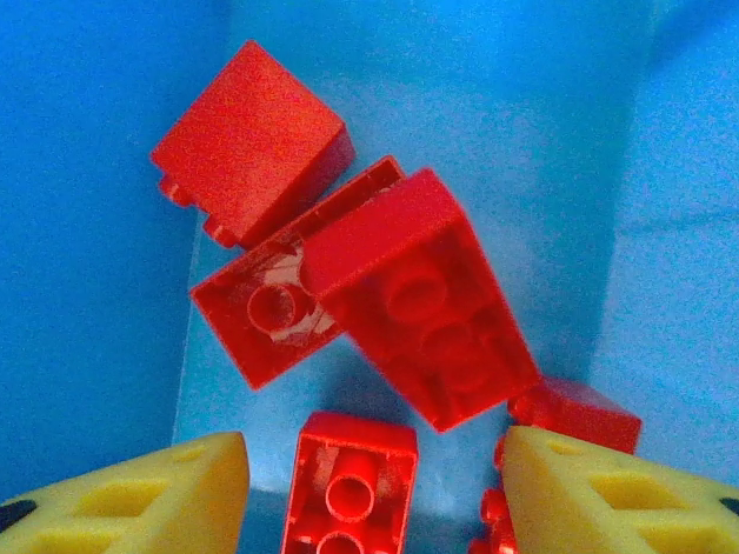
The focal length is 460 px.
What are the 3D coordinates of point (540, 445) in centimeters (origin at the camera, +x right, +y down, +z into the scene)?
(3.0, 2.9, 8.0)

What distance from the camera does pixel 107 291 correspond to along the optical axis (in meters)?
0.108

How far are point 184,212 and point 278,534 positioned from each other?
0.104 metres

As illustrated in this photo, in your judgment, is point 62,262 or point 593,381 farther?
point 593,381

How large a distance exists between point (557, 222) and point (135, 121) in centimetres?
11.7

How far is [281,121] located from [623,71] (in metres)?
0.101

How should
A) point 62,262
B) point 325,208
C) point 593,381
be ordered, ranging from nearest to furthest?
point 62,262
point 325,208
point 593,381

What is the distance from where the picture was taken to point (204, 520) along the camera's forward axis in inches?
2.84

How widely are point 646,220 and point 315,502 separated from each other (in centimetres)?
11.9

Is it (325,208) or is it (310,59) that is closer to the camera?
(325,208)

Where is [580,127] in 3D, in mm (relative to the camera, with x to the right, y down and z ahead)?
(62, -44, 135)

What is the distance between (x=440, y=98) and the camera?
0.450 feet

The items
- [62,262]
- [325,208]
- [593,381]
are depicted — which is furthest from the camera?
[593,381]

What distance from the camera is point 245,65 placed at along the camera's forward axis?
10.9 cm

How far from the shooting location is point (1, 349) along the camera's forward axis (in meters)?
0.082

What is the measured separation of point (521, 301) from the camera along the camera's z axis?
13.7 centimetres

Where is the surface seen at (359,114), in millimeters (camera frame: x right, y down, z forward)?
(-3, -49, 139)

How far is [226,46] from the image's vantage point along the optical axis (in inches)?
5.58

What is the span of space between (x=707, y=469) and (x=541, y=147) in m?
0.091

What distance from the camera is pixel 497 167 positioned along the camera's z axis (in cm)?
13.7

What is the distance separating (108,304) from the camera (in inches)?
4.27

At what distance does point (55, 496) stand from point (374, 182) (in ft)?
0.289

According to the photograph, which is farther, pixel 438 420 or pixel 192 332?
pixel 192 332
